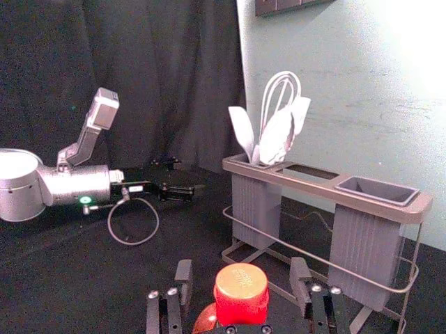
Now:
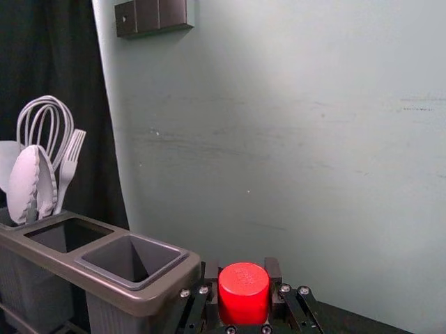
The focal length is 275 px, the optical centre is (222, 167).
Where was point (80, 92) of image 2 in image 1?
[219, 69]
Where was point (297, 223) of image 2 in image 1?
[435, 197]
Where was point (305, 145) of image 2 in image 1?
out of view
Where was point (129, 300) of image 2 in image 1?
[401, 213]
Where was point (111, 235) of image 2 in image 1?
[343, 176]
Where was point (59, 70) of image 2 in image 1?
[203, 50]
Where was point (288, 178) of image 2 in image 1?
[429, 151]
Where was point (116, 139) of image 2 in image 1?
hidden
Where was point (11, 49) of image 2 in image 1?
[173, 34]
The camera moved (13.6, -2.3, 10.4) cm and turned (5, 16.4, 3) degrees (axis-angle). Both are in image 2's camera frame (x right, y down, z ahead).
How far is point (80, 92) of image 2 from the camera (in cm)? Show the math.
Same point in image 1: (219, 69)
Lens distortion: small
Corrected for the turn = (219, 69) rotated by (-5, -16.4, -3) degrees = (134, 94)
Disparity in x = 134 - 80 = 54 px
Pixels from centre = 134 - 222 = -88 px
Depth = (focal length * move right - pixels from centre * move ahead) / disparity = (275 * 13.6 - (-88) * 10.4) / 54 = (3740 - (-915.2)) / 54 = 4655.2 / 54 = 86.2 cm
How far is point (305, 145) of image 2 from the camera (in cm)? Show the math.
Same point in image 1: out of view, so can't triangulate
Estimated depth ≈ 64.9 cm
